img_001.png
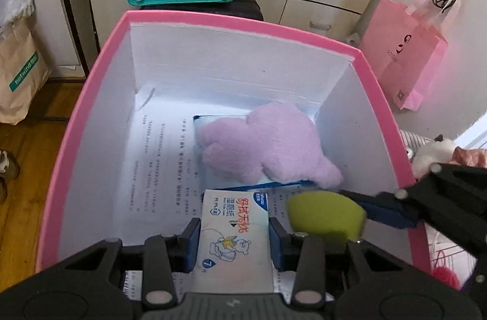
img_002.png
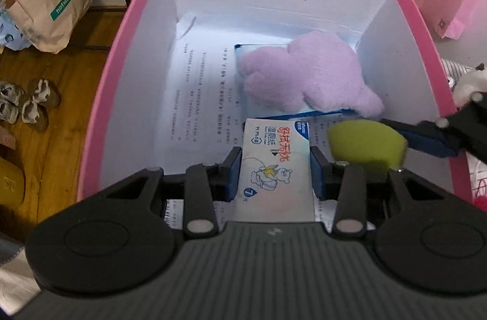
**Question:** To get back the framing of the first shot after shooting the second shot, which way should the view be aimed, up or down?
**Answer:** up

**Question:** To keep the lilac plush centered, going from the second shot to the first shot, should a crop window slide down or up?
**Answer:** down

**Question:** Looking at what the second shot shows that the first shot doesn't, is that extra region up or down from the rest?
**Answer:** down

